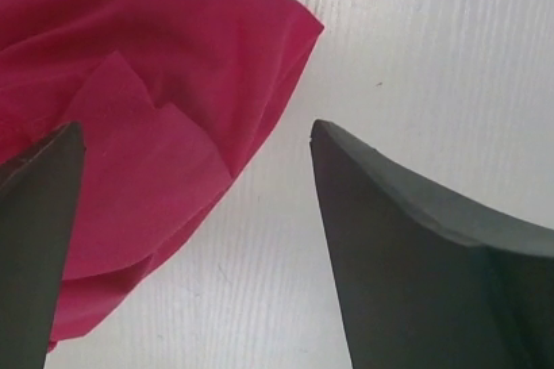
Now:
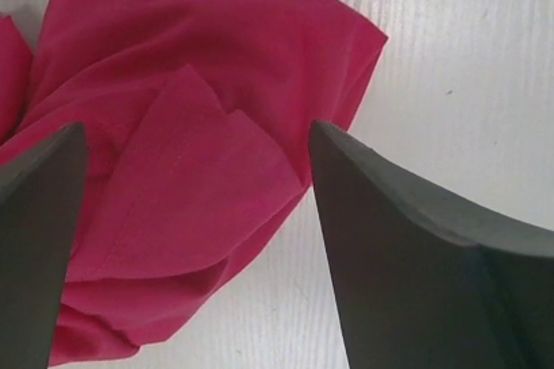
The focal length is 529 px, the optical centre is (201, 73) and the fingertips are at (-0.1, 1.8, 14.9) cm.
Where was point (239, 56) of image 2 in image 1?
[171, 43]
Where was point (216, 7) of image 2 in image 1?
out of view
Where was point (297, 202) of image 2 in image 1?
[224, 194]
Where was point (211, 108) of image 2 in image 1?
[140, 101]
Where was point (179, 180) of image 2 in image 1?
[103, 179]
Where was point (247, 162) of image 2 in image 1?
[177, 157]
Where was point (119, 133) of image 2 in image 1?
[37, 127]
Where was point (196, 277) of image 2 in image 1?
[118, 276]
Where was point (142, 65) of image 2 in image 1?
[65, 50]
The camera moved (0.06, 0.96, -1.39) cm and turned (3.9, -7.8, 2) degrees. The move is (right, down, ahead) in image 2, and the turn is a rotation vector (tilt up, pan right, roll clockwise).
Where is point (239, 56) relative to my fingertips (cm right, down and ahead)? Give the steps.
In image 1: (171, 43)
Lens distortion: small
Corrected for the turn = (171, 43) rotated by (-3.9, 7.8, -2) degrees = (243, 79)
Shift in y = 79 - 56 = 23 px
Pixels from centre = 79 - 73 = 6 px
Depth = (focal length · move down - pixels from centre · move ahead) / shift = (529 · 0.96 - 6 · (-1.39)) / 23 = (507.84 - (-8.34)) / 23 = 516.18 / 23 = 22.4 cm
Right of the camera = (x - centre x) · depth / focal length = (239 - 201) · 22.4 / 529 = 1.6 cm
Down from the camera = (y - centre y) · depth / focal length = (56 - 73) · 22.4 / 529 = -0.7 cm
Offset = (right, down, depth) - fingertips = (1.6, -0.7, 22.4) - (-0.1, 1.8, 14.9) = (1.7, -2.5, 7.5) cm
Would closing now pinch that exact spot? no
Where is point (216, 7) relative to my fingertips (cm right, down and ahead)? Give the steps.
In image 1: out of view, so can't triangulate
Estimated depth ≈ 22.1 cm
Right of the camera = (x - centre x) · depth / focal length = (216 - 201) · 22.1 / 529 = 0.6 cm
Down from the camera = (y - centre y) · depth / focal length = (7 - 73) · 22.1 / 529 = -2.8 cm
Offset = (right, down, depth) - fingertips = (0.6, -2.8, 22.1) - (-0.1, 1.8, 14.9) = (0.7, -4.6, 7.2) cm
Would closing now pinch that exact spot? no
